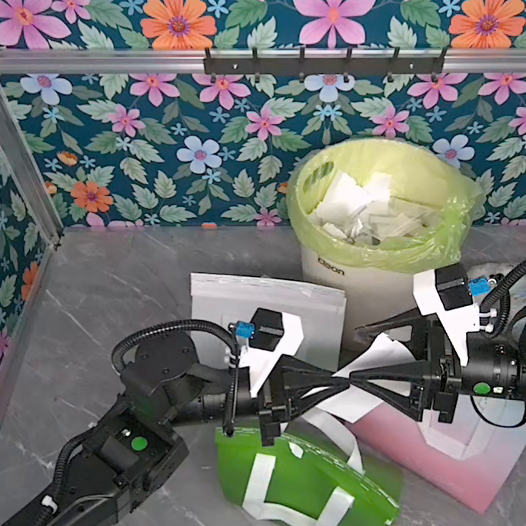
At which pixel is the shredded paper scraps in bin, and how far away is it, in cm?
(369, 211), 101.8 cm
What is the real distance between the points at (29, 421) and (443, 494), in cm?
68.8
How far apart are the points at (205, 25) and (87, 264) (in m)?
0.54
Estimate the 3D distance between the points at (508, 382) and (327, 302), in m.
0.34
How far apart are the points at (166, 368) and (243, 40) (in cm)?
63.5
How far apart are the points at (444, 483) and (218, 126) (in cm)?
73.6
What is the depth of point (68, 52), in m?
0.95
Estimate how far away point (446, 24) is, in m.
0.92
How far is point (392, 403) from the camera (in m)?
0.54
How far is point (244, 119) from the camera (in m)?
1.06
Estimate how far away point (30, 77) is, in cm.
98.7
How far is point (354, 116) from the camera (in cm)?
105.4
